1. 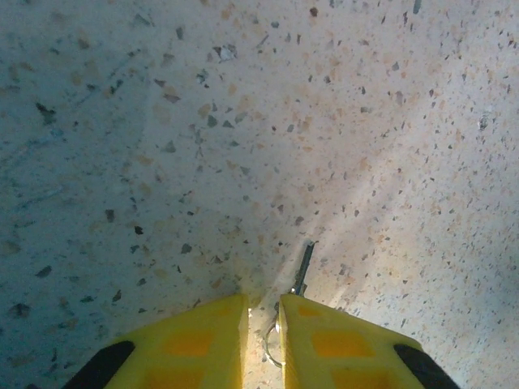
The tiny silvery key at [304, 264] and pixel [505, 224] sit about 13.4 cm from each other.
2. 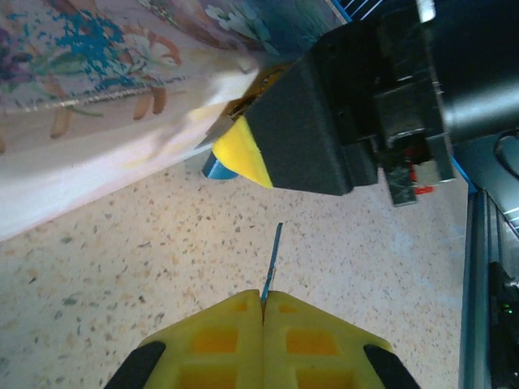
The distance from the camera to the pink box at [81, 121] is 8.2 cm.
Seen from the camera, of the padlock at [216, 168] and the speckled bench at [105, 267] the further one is the padlock.
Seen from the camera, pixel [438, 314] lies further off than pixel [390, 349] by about 23.8 cm.
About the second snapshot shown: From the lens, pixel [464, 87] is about 10.6 cm away.
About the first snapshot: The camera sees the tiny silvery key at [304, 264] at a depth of 10.0 cm.
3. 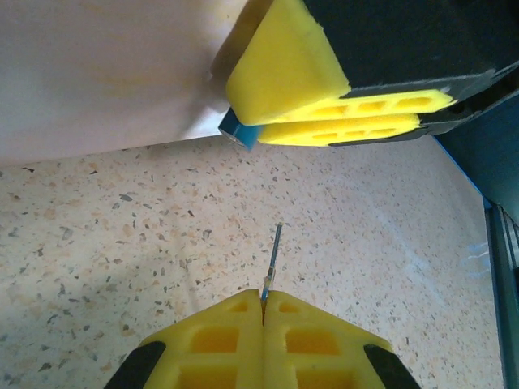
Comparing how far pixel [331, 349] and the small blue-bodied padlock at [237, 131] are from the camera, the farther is the small blue-bodied padlock at [237, 131].
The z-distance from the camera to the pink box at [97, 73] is 8.6 cm.
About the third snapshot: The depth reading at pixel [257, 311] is 7.7 cm.
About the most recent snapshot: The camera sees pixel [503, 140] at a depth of 57.0 cm.
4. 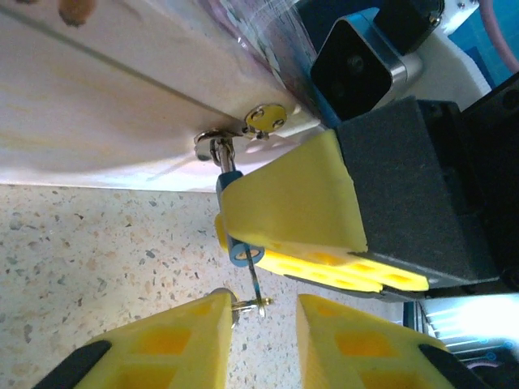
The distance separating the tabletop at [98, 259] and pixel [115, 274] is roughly 0.9 cm.
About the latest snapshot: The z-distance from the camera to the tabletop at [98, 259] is 12.0 cm.
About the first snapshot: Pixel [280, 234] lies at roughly 9.3 cm from the camera.
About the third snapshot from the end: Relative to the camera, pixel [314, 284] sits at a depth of 21.8 cm.
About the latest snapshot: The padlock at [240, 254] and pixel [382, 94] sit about 9.8 cm from each other.
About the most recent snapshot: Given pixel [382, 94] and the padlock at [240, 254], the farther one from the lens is pixel [382, 94].
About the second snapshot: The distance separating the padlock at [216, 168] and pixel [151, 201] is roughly 4.2 cm.
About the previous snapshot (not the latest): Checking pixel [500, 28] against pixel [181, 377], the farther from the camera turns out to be pixel [500, 28].
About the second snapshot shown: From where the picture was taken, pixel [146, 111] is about 10.0 cm away.
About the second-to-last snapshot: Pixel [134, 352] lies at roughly 6.2 cm from the camera.
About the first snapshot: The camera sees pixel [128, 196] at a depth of 7.0 cm.
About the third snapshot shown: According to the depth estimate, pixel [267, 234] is 17.0 cm from the camera.
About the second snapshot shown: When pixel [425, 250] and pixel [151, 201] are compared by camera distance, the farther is pixel [425, 250].
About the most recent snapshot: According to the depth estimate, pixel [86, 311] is 10.9 cm from the camera.
